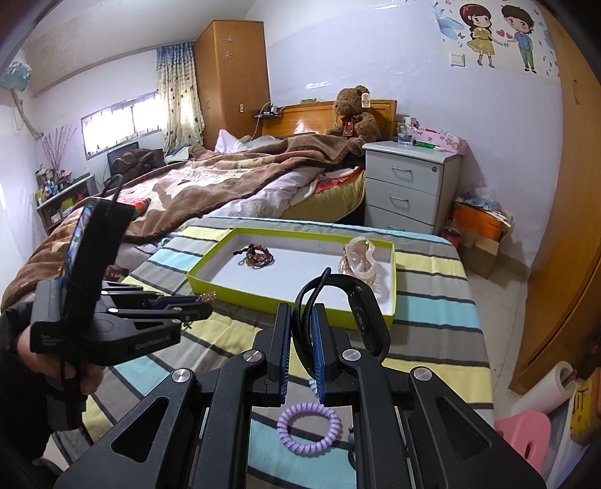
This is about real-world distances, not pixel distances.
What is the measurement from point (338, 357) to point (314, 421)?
140 millimetres

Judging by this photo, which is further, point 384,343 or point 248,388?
point 384,343

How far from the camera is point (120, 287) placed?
0.178m

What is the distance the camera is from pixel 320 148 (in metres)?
1.133

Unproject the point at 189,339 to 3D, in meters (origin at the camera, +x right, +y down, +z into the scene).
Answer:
(-0.135, 0.107, 0.251)

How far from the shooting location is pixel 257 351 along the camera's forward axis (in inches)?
3.12

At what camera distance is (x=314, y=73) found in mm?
1501

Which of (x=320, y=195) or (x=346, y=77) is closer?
(x=320, y=195)

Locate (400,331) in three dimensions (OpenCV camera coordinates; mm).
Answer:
(118, 91, 239)

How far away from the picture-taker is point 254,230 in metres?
0.410

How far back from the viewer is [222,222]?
52.6cm

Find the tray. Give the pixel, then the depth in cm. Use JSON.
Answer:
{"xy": [233, 292], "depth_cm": 28.0}

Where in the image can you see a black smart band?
[361,320]

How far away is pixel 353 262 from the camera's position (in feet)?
0.981

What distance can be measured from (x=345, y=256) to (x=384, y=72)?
150.2cm

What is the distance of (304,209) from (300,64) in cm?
160.5

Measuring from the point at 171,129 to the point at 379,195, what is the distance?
2.497m

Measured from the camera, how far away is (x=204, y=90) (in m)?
1.974
